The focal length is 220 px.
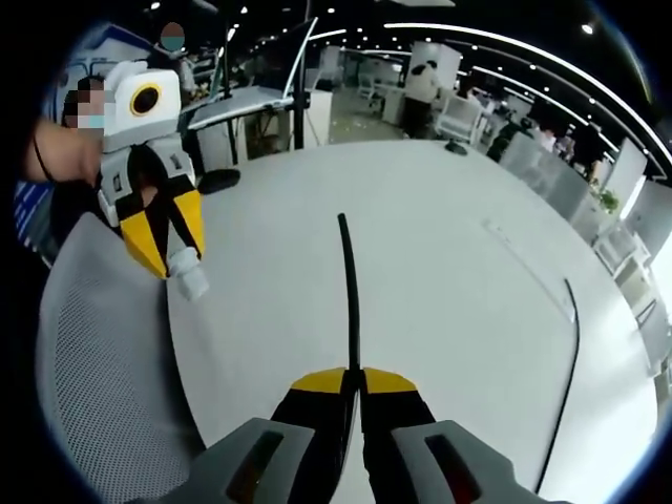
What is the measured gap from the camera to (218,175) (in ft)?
1.275

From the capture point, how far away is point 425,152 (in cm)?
66.1

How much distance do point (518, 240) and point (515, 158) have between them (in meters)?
0.650

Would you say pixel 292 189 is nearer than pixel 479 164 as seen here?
Yes

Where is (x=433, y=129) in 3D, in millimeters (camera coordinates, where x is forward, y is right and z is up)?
(2338, 1125, 1685)

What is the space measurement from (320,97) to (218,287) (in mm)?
1852

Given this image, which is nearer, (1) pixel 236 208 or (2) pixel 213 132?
(1) pixel 236 208

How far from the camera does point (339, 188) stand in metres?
0.430

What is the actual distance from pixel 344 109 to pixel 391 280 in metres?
4.476

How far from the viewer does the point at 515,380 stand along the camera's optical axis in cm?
19.8

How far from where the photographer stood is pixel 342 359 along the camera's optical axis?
0.217 meters

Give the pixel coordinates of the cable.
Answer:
[351,284]

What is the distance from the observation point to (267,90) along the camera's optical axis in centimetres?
48.3

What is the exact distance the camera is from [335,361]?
0.703ft

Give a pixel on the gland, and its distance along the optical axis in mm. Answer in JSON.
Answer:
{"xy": [188, 281], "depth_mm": 105}

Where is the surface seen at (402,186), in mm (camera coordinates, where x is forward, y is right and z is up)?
(466, 127, 166)

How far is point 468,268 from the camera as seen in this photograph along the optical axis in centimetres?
32.2

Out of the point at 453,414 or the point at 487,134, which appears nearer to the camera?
the point at 453,414

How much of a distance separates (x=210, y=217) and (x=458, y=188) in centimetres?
57.5
